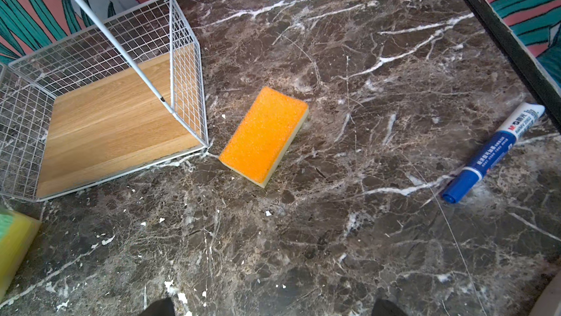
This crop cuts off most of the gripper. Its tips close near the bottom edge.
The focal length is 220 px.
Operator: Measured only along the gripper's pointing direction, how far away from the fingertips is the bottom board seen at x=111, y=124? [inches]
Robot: Approx. 12.1 inches.
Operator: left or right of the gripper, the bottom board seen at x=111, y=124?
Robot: For the bottom board seen at x=111, y=124, it's left.
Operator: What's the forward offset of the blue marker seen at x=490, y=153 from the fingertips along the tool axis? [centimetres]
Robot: About 14.7 centimetres along the axis.
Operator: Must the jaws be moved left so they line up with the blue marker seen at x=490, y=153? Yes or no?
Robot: no
